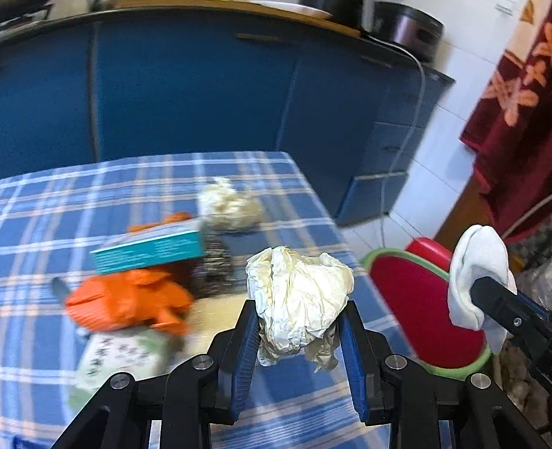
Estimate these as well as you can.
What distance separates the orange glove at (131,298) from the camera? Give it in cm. Somewhere near 16.9 cm.
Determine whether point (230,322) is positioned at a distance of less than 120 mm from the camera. nope
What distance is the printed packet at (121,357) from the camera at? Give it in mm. 162 mm or so.
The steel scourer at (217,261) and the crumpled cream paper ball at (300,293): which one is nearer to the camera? Going with the crumpled cream paper ball.
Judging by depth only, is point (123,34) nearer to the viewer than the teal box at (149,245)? nope
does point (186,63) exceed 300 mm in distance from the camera yep
